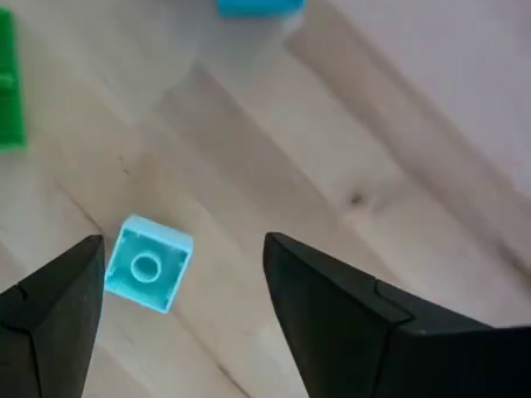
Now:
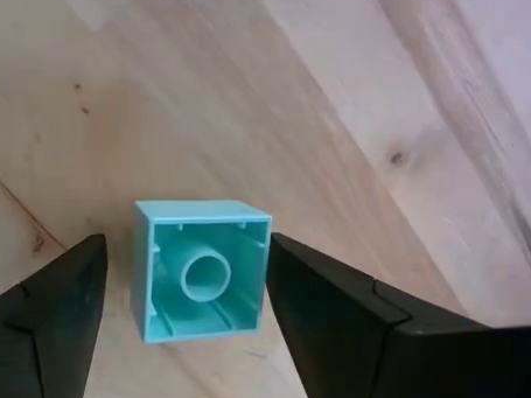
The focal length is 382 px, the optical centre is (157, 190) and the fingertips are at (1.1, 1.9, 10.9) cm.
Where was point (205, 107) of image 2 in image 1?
[197, 167]
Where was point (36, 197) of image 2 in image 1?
[100, 217]
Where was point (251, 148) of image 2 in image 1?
[231, 191]
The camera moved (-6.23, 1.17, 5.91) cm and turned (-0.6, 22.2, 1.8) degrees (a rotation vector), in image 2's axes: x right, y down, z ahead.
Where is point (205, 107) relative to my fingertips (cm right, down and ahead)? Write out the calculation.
In image 1: (197, 167)
Lens distortion: small
Without the rotation = (197, 167) rotated by (0.6, -22.2, -1.8) degrees = (45, 163)
Parallax in x = 45 − 205 = -160 px
Pixels from centre = 45 − 157 = -112 px
Depth = (focal length × move right − pixels from centre × move ahead) / parallax = (382 × (-6.23) − (-112) × 5.91) / (-160) = (-2379.86 − (-661.92)) / (-160) = -1717.94 / (-160) = 10.7 cm
Right of the camera = (x − centre x) × depth / focal length = (205 − 157) × 10.7 / 382 = 1.3 cm
Down from the camera = (y − centre y) × depth / focal length = (107 − 190) × 10.7 / 382 = -2.3 cm
From the fingertips = (right, down, depth) − fingertips = (1.3, -2.3, 10.7) − (1.1, 1.9, 10.9) = (0.2, -4.2, -0.2) cm
Between the fingers? no
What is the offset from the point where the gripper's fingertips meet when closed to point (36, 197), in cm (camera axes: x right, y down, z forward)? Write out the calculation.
In image 1: (100, 217)
Lens distortion: small
Without the rotation = (100, 217) rotated by (0.6, -22.2, -1.8) degrees = (-69, 221)
Parallax in x = -69 − 36 = -105 px
Pixels from centre = -69 − 157 = -226 px
Depth = (focal length × move right − pixels from centre × move ahead) / parallax = (382 × (-6.23) − (-226) × 5.91) / (-105) = (-2379.86 − (-1335.66)) / (-105) = -1044.2 / (-105) = 9.9 cm
Right of the camera = (x − centre x) × depth / focal length = (36 − 157) × 9.9 / 382 = -3.1 cm
Down from the camera = (y − centre y) × depth / focal length = (197 − 190) × 9.9 / 382 = 0.2 cm
From the fingertips = (right, down, depth) − fingertips = (-3.1, 0.2, 9.9) − (1.1, 1.9, 10.9) = (-4.2, -1.7, -1.0) cm
Between the fingers? no
